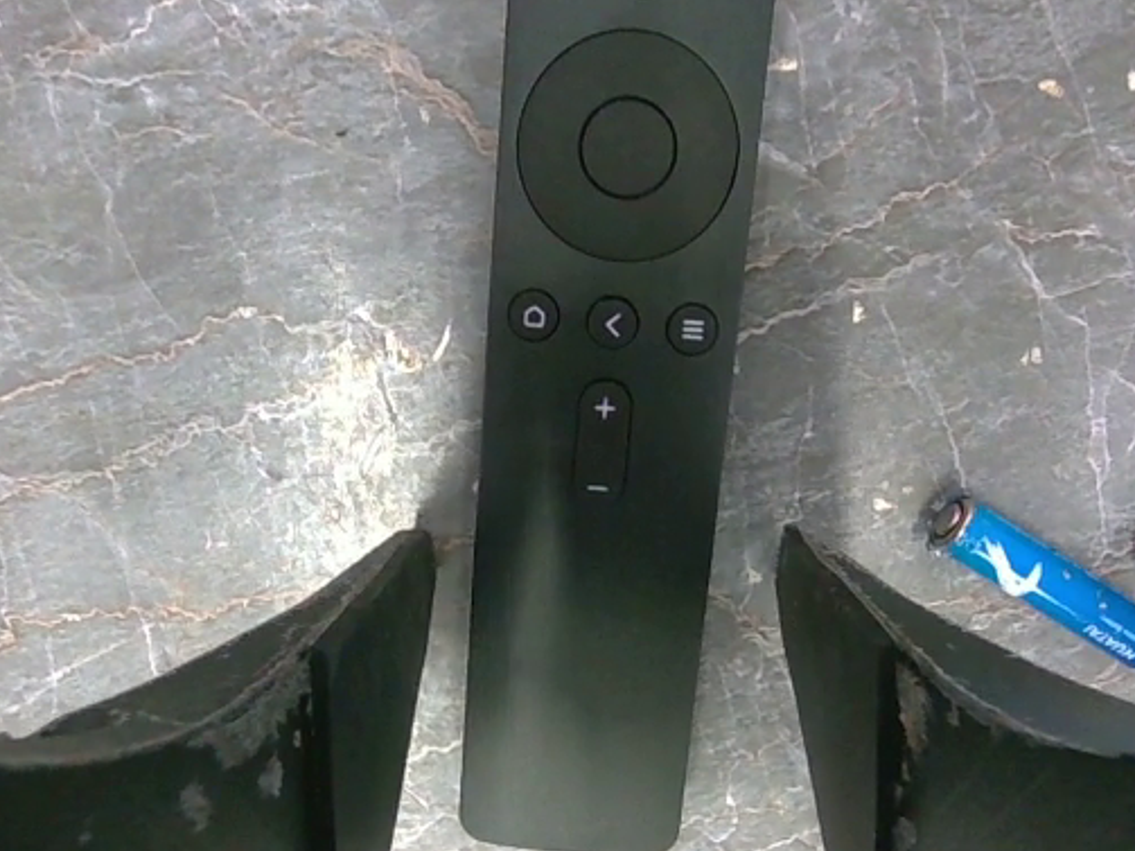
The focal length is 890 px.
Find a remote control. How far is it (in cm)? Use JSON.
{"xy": [608, 353], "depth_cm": 13.3}
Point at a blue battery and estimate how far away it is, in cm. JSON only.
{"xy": [1050, 578], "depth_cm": 14.3}
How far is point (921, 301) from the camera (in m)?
0.144
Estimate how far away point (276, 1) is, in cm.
13.5
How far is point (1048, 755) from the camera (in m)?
0.061
